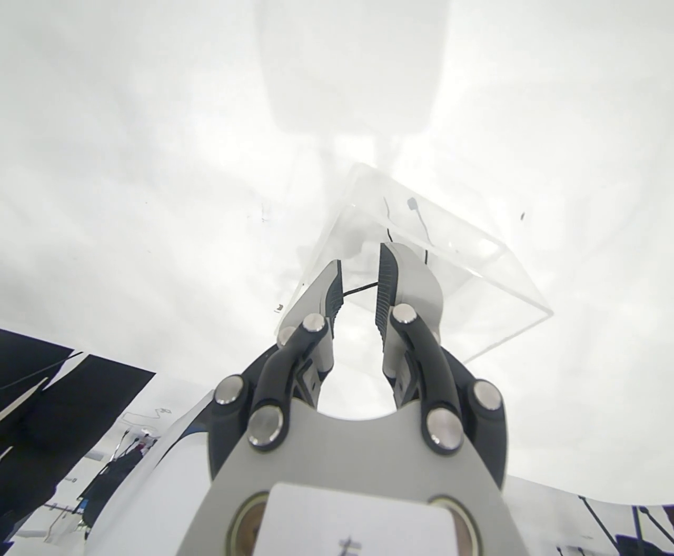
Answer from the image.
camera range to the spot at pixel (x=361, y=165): 11 centimeters
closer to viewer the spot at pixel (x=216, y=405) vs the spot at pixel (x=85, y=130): the spot at pixel (x=216, y=405)
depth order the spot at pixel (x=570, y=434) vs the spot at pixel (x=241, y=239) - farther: the spot at pixel (x=570, y=434)
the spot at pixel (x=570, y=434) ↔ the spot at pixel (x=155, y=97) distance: 40 centimeters
